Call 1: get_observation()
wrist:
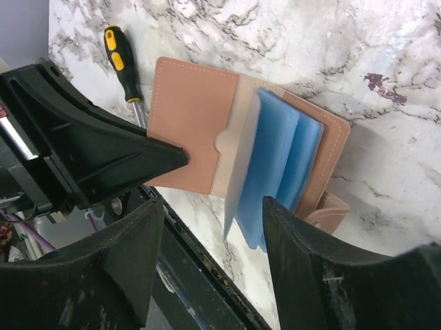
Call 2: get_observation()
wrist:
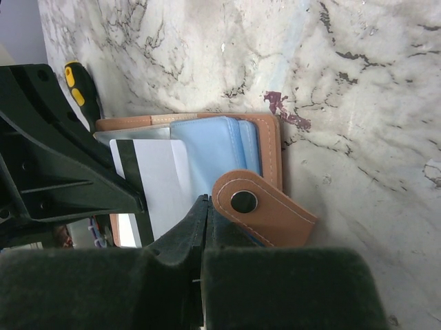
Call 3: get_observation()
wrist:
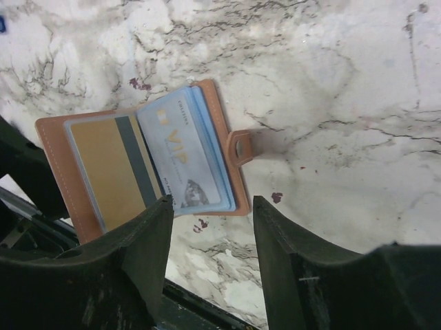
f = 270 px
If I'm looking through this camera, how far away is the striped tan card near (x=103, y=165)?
About 194mm
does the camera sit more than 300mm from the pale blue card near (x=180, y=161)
No
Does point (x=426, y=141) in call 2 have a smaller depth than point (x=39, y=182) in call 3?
Yes
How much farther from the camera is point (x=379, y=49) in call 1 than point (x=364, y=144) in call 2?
57mm
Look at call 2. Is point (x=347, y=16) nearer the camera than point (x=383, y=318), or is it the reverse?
Point (x=383, y=318)
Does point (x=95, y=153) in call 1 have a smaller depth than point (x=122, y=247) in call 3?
No
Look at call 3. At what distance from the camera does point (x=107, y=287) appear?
About 66mm
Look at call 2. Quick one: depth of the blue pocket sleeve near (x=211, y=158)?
About 141mm
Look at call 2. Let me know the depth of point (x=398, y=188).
About 83mm
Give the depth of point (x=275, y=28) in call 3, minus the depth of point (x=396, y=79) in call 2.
80mm
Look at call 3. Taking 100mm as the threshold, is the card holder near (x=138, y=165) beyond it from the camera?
Yes
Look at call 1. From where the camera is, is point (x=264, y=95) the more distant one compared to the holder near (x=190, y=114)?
No
